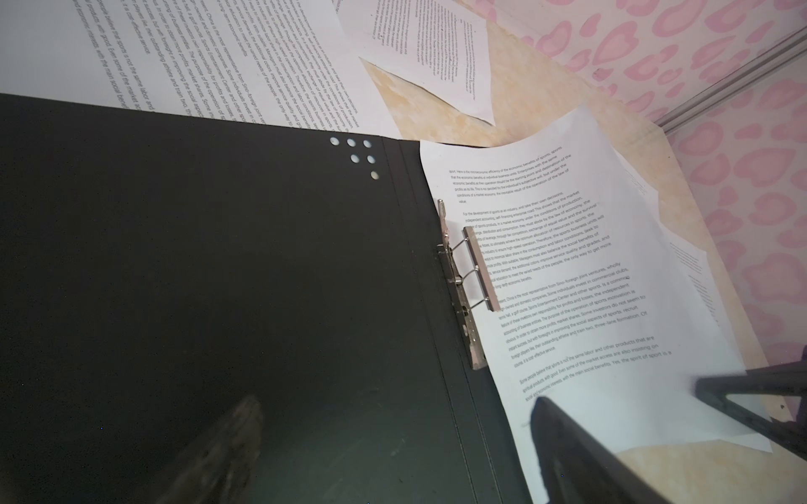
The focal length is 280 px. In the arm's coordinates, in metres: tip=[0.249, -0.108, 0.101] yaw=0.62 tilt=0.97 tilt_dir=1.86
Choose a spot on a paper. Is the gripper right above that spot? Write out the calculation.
Paper: at (259, 61)
Going straight down, the gripper lands at: (324, 403)
Offset right in the picture ~ -0.077 m
Offset up in the picture ~ 0.234 m
Picture right, in the arm's axes = (cos(yaw), sin(yaw)) = (cos(0.62), sin(0.62)) = (0.814, 0.581)
Picture up, in the arm's axes = (-sin(yaw), cos(yaw)) = (-0.581, 0.814)
Move = offset right * picture right + offset up * picture up = -0.077 * (0.814, 0.581) + 0.234 * (-0.581, 0.814) = (-0.199, 0.146) m
Goal = tip + move = (0.249, -0.108) + (-0.199, 0.146) = (0.050, 0.038) m
Length of the move = sqrt((-0.199)**2 + 0.146**2) = 0.247 m
Lined up (within 0.02 m)? 0.247 >= 0.02, so no
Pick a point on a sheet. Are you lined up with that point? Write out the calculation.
Sheet: at (601, 337)
Going straight down, the gripper lands at: (324, 403)
Offset right in the picture ~ 0.235 m
Offset up in the picture ~ 0.046 m
Picture right, in the arm's axes = (cos(yaw), sin(yaw)) = (cos(0.62), sin(0.62)) = (0.814, 0.581)
Picture up, in the arm's axes = (-sin(yaw), cos(yaw)) = (-0.581, 0.814)
Move = offset right * picture right + offset up * picture up = 0.235 * (0.814, 0.581) + 0.046 * (-0.581, 0.814) = (0.165, 0.174) m
Goal = tip + move = (0.249, -0.108) + (0.165, 0.174) = (0.414, 0.066) m
Length of the move = sqrt(0.165**2 + 0.174**2) = 0.240 m
Lined up (within 0.02 m)? 0.240 >= 0.02, so no
